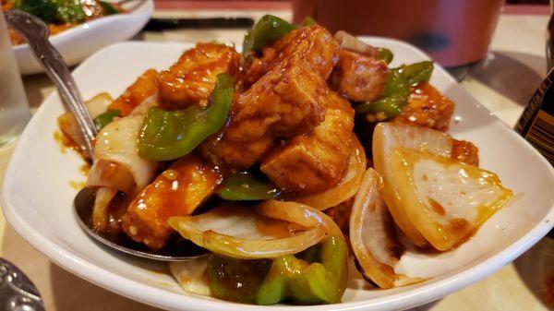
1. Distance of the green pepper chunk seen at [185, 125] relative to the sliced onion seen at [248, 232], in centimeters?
5.1
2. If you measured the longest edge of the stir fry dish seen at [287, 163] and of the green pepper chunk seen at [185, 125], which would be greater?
stir fry dish
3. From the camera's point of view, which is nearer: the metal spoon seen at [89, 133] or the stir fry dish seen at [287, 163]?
stir fry dish
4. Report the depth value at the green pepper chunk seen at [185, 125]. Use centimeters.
29.5
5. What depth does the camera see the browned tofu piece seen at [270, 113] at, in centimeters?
28.8
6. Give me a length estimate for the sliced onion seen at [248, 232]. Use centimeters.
5.9
